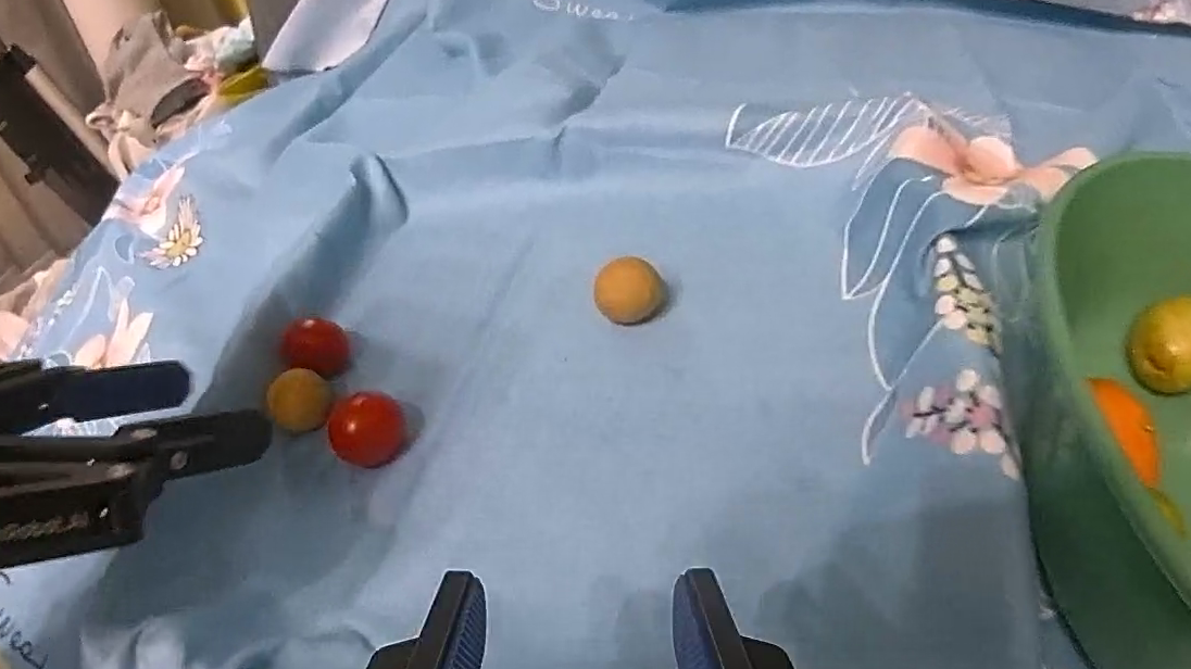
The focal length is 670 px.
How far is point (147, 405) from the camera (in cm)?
21.6
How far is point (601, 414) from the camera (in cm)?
23.2
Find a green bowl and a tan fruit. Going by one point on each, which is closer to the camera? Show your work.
Green bowl: pixel (1077, 279), depth: about 16.8 cm
Tan fruit: pixel (629, 289), depth: about 24.4 cm
Depths: 16.8 < 24.4
Closer: green bowl
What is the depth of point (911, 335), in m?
0.211
